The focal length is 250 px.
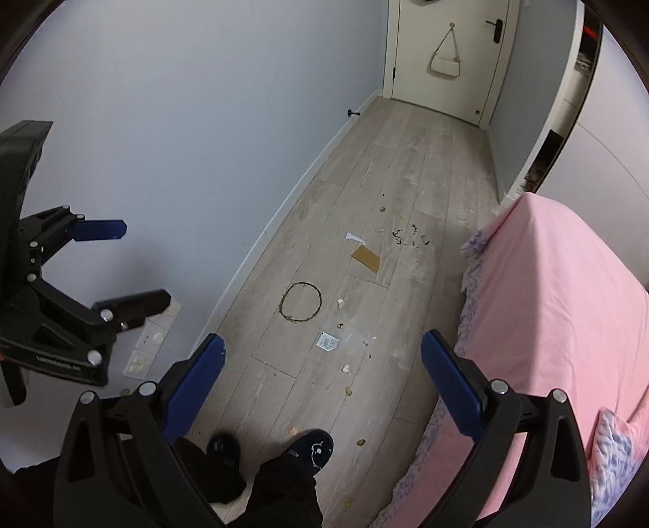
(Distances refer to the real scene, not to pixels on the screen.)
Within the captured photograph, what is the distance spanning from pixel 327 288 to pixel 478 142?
157.0 centimetres

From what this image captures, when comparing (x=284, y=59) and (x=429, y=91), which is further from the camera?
(x=429, y=91)

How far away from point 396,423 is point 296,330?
45.1 centimetres

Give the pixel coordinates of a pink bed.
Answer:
(568, 308)

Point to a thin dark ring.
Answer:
(301, 308)

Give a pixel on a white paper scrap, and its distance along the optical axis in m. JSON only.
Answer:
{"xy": [355, 238], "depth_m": 0.970}

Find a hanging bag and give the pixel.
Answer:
(446,61)

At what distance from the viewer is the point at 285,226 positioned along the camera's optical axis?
1.014 m

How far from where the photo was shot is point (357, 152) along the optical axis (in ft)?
4.092

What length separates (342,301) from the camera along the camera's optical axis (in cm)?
84.4

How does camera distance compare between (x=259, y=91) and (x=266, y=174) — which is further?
(x=266, y=174)

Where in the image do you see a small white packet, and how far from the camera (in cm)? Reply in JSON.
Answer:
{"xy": [326, 341], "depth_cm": 78.1}

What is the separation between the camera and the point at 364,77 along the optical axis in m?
1.227

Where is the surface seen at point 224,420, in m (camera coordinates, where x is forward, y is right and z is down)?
(0.657, -0.319, 0.493)

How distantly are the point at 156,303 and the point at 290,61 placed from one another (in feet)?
2.783

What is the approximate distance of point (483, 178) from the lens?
115.4 cm

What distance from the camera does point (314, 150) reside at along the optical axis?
105.7cm

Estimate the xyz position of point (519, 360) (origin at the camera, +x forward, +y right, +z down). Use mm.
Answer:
(323, 364, 166)

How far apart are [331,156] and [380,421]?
1234 mm

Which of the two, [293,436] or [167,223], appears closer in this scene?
[167,223]

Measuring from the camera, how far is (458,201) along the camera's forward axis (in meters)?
1.060

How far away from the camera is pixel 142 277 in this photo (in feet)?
1.479
